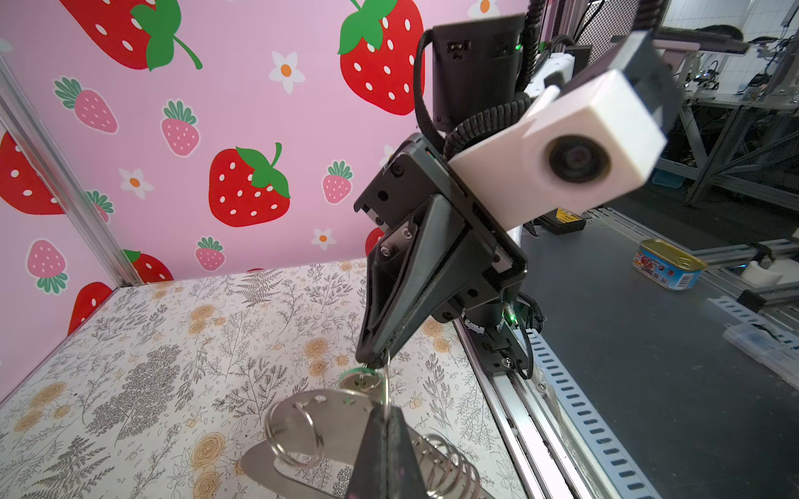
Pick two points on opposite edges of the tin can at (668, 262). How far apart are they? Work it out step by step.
Actual size ≈ 7.3 cm
Edge pixels: (658, 283), (677, 248)
Size in the image = sqrt((677 - 658)^2 + (283 - 248)^2) = 40 px
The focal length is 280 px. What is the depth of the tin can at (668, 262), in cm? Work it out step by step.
Distance = focal length * actual size / size in the image = 280 * 7.3 / 40 = 51.1 cm
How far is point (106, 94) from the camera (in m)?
0.505
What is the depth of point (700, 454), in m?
0.321
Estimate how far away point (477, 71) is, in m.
0.175
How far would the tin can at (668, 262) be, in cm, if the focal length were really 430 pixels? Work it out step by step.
Distance = focal length * actual size / size in the image = 430 * 7.3 / 40 = 78.5 cm
